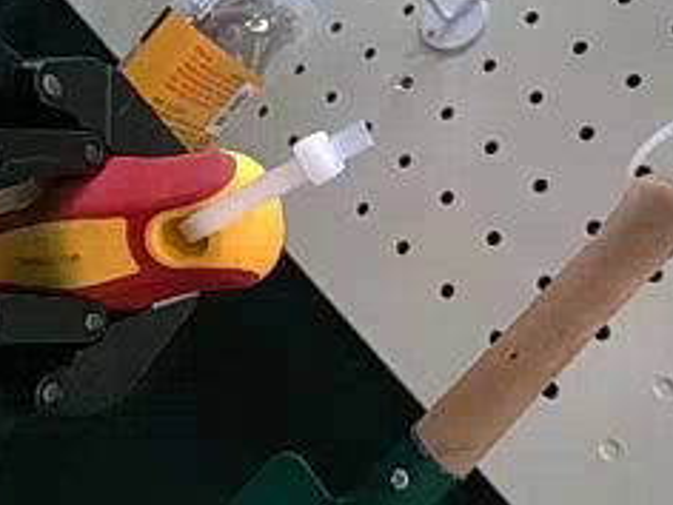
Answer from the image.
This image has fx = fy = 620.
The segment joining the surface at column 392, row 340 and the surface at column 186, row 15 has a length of 6 inches.
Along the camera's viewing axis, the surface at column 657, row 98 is 9 inches out.
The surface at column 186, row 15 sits 8 inches from the camera.
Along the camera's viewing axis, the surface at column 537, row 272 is 9 inches out.
